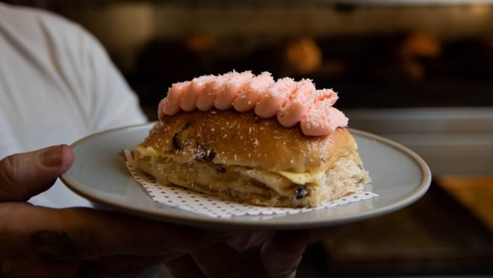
longest dimension the bread roll
Report lengths in meters.
About 0.140 meters.
Measure the white ceramic plate for me, longest side. Report lengths in meters.
About 0.215 meters.
